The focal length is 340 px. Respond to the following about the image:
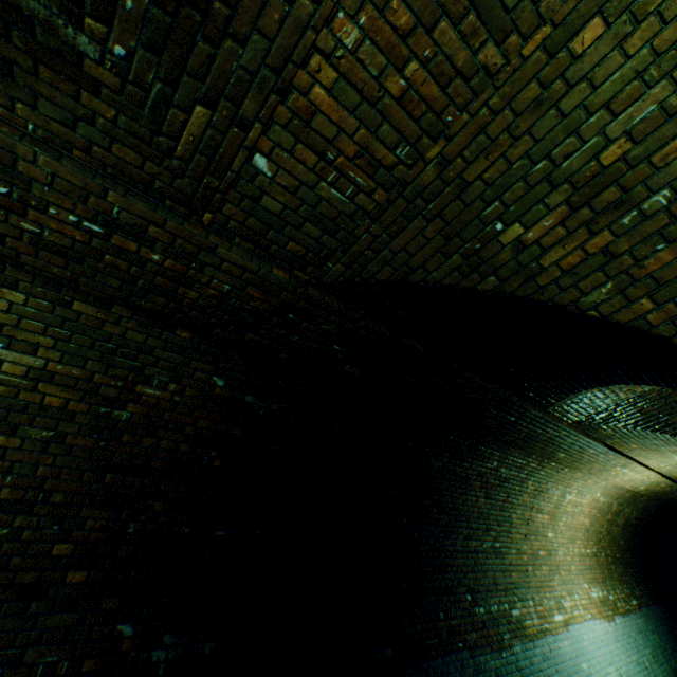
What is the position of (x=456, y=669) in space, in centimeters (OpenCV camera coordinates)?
(162, 455, 466)

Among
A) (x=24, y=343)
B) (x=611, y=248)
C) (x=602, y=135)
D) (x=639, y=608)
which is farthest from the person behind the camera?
(x=639, y=608)

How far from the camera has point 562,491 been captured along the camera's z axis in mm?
7590

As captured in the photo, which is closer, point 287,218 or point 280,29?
point 280,29

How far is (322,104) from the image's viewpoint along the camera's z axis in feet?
5.76

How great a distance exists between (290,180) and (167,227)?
80 cm

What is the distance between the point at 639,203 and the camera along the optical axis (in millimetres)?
1907

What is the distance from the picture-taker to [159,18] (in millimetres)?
1335

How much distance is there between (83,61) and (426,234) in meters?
1.94

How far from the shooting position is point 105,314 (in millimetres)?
2588

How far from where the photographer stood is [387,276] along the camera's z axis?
2.54 meters

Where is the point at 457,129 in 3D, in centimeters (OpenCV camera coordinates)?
(67, -118, 191)

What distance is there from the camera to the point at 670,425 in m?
4.99

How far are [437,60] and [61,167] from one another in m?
1.98

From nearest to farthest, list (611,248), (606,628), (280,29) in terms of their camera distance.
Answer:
(280,29) < (611,248) < (606,628)

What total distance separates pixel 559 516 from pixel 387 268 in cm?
859

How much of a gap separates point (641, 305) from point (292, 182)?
223cm

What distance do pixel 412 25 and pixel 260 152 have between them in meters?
0.94

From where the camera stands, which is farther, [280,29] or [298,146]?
[298,146]

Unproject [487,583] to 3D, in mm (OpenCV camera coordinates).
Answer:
(2595, 4276, 5910)

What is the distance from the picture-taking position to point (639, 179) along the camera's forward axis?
1.87m

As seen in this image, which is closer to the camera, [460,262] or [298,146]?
[298,146]

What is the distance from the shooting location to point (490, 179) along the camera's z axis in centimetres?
205
